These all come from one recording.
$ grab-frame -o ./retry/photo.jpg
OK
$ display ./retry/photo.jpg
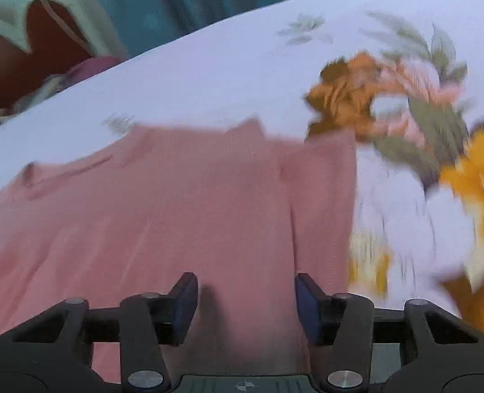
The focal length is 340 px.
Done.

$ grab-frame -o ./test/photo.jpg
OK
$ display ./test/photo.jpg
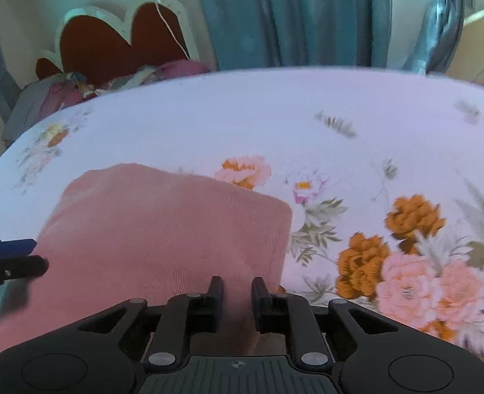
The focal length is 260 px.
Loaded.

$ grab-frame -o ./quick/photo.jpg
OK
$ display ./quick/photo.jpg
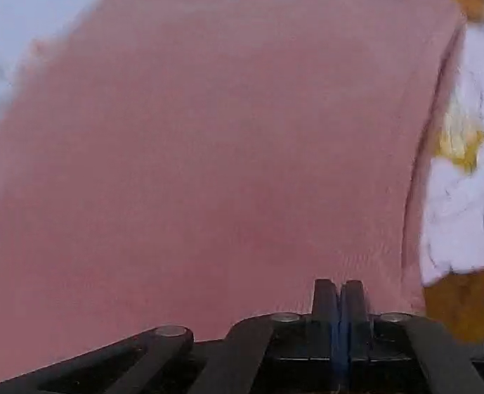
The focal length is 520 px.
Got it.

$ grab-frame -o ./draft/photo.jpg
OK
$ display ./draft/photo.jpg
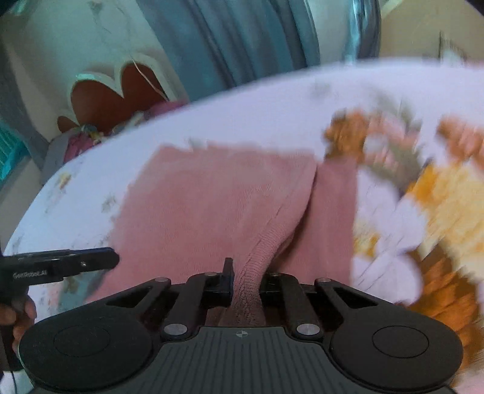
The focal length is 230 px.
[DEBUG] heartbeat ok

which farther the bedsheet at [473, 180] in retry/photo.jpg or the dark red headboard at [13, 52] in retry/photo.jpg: the dark red headboard
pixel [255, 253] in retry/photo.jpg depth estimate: 19 cm
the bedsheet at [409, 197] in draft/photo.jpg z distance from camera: 17 cm
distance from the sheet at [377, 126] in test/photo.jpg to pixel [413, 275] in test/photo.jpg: 18 cm
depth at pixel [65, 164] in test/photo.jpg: 34 cm
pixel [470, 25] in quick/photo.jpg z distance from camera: 27 cm
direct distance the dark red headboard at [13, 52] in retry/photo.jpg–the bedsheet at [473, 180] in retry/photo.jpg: 186 cm
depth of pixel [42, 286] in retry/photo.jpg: 24 cm
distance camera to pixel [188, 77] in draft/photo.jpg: 118 cm
